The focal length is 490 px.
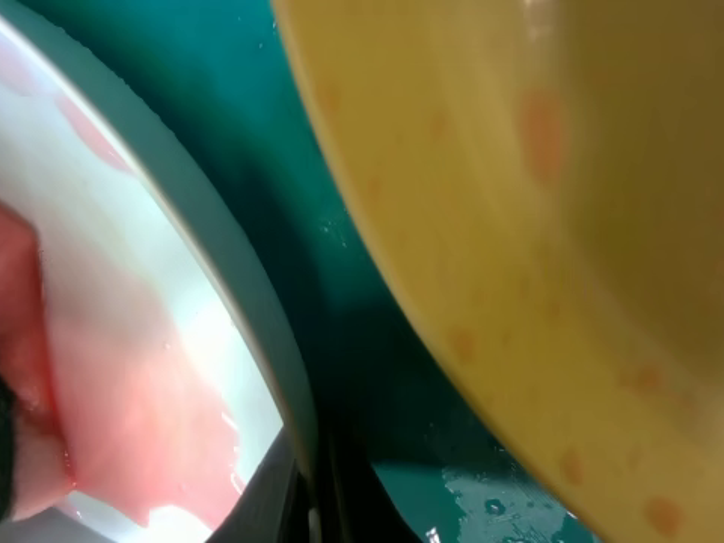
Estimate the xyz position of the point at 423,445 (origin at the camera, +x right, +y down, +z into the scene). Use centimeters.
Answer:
(1.1, 3.2, 9.1)

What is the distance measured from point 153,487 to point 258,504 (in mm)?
83

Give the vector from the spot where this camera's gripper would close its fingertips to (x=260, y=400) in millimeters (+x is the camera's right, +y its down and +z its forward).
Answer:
(-11, -9, 2)

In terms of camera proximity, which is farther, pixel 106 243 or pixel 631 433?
pixel 106 243

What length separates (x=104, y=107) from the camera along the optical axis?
0.249 feet

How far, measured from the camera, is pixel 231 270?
0.257 feet

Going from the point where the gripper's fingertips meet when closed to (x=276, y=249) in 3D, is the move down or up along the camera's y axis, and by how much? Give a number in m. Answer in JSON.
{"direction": "up", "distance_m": 0.038}

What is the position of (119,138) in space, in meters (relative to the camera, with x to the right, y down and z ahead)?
(-0.038, -0.021, 0.074)

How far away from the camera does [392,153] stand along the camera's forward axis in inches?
1.94

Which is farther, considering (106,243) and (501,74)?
(106,243)

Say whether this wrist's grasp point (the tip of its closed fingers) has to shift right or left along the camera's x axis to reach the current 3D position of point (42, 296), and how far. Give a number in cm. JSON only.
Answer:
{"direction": "left", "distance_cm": 6.9}

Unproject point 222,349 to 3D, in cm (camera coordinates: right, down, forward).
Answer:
(-2.8, 1.5, 9.5)

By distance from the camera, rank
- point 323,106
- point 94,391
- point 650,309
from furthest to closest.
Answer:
point 94,391, point 650,309, point 323,106

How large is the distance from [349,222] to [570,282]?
1.30 inches

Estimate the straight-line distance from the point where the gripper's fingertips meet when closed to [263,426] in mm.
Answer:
12

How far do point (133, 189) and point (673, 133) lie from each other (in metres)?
0.082

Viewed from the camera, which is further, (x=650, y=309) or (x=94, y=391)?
(x=94, y=391)

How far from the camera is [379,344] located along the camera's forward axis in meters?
0.086

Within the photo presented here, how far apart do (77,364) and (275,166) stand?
0.265 feet

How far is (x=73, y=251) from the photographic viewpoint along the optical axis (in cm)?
10.2

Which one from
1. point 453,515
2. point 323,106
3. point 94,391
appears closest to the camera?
point 323,106

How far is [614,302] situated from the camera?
6.4cm

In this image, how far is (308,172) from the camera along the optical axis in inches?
3.04

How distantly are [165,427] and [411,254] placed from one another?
0.297 ft

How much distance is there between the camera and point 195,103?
79mm

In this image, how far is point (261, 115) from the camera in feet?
0.249

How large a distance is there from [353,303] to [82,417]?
9.1cm
